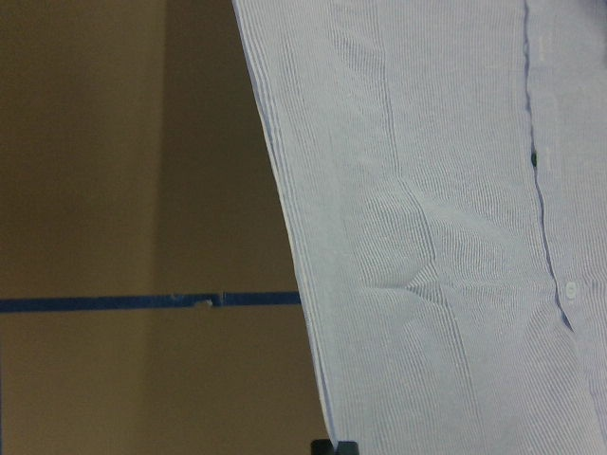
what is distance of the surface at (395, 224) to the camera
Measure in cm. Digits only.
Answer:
24.8
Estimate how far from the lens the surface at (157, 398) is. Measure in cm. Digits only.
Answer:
30.8
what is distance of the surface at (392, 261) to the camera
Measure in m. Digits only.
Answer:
0.243
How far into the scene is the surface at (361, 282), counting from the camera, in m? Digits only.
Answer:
0.232
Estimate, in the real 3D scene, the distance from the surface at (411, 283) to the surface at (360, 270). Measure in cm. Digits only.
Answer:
3.2
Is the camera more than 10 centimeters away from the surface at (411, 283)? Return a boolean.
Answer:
true
